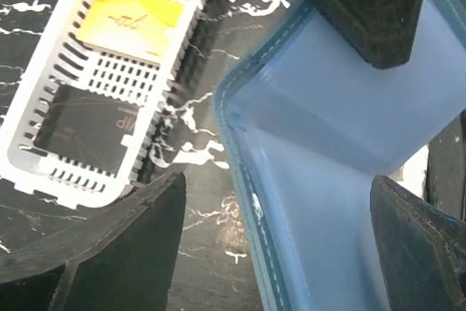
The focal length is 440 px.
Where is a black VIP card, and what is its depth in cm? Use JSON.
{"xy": [90, 121], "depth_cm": 33.9}
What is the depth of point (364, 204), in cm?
16.1
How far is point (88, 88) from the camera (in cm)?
36.1
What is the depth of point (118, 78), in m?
0.36
